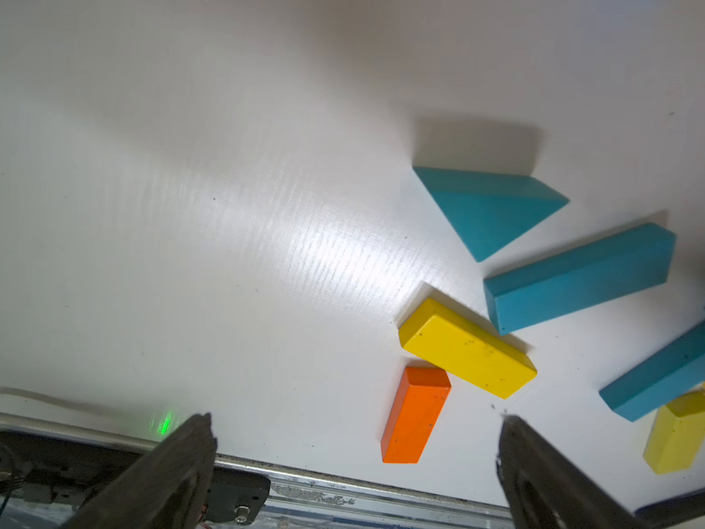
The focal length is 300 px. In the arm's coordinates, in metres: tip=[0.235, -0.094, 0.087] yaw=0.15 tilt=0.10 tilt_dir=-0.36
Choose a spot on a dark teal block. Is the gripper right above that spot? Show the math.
Dark teal block: at (619, 265)
Spot straight below the gripper: (343, 285)
Error right in the image ≈ 0.139 m
Error up in the image ≈ 0.016 m
Image right, in the arm's axes = (cos(yaw), sin(yaw)) = (cos(0.15), sin(0.15)) = (0.989, 0.149)
Image up, in the arm's axes = (-sin(yaw), cos(yaw)) = (-0.149, 0.989)
Move = error right × image right + error up × image up = 0.139 × (0.989, 0.149) + 0.016 × (-0.149, 0.989) = (0.135, 0.037) m
Target = tip + move = (0.235, -0.094) + (0.135, 0.037) = (0.370, -0.057) m
Length of the move = √(0.135² + 0.037²) = 0.140 m
Lined up (within 0.02 m)? 0.140 ≥ 0.02, so no
